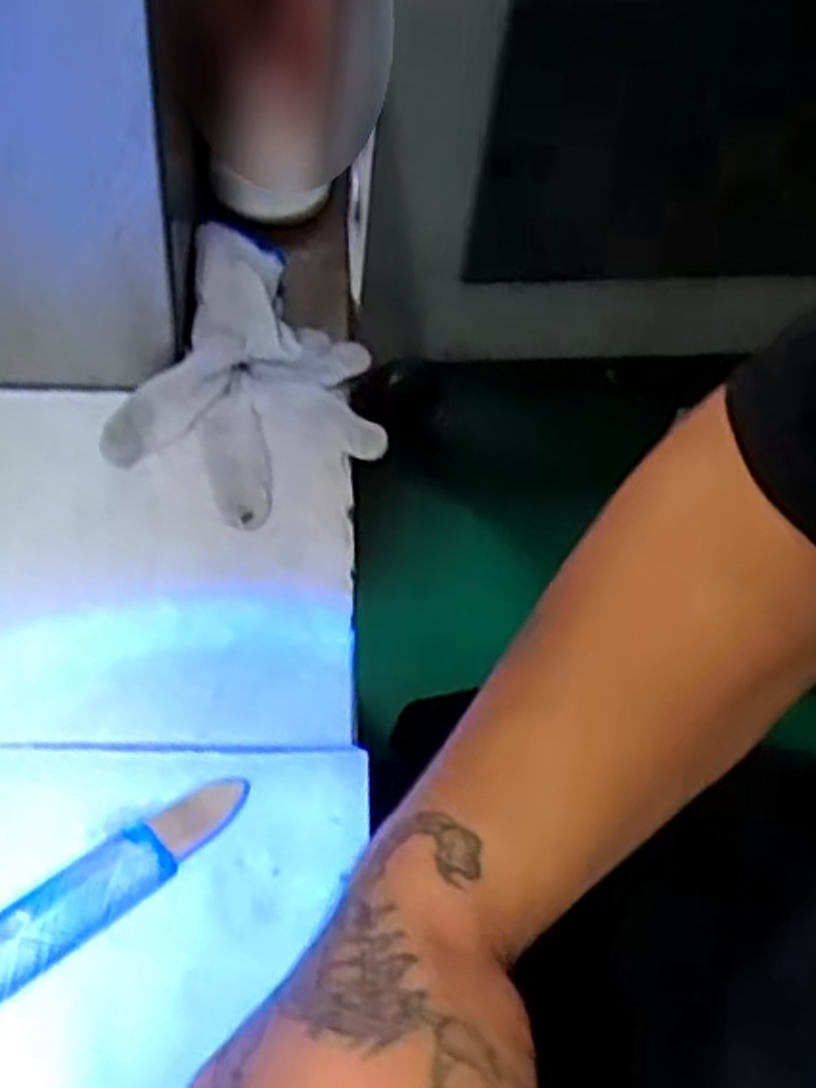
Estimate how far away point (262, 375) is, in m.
0.555
